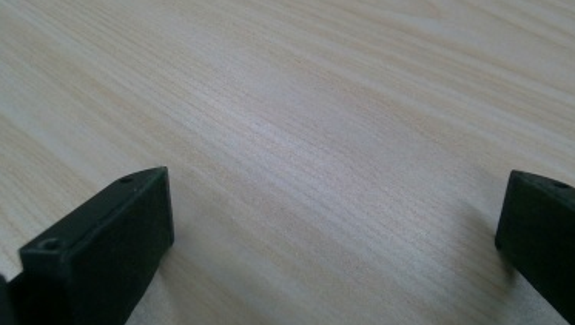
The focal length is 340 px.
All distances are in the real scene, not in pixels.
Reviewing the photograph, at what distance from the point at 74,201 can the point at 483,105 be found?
5.52 inches

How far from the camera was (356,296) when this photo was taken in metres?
0.092

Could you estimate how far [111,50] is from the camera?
0.132 metres

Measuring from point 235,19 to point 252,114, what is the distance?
1.85 inches

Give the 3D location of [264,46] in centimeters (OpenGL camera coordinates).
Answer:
(-0.9, 4.5, -13.0)

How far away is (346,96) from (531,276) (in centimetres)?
7.5

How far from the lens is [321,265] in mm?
96

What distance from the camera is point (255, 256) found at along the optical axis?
9.8 centimetres

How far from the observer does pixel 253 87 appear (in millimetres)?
122

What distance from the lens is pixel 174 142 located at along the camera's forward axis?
0.374ft

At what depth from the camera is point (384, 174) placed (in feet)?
0.349

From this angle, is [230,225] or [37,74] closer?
[230,225]

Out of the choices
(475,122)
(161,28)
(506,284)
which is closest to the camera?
(506,284)

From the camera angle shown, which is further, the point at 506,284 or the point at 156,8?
the point at 156,8

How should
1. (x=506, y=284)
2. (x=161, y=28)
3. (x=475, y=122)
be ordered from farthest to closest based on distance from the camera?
(x=161, y=28) > (x=475, y=122) > (x=506, y=284)

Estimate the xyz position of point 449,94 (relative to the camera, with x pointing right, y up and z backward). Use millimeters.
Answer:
(58, 24, -118)

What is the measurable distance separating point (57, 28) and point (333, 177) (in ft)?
0.419

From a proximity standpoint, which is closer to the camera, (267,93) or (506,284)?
(506,284)

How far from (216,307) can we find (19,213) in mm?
69

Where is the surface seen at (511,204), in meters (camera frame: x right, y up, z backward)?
(0.054, -0.010, -0.079)

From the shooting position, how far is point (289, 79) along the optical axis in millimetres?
123

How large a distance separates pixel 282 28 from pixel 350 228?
0.274ft

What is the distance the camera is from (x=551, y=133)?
0.360 ft
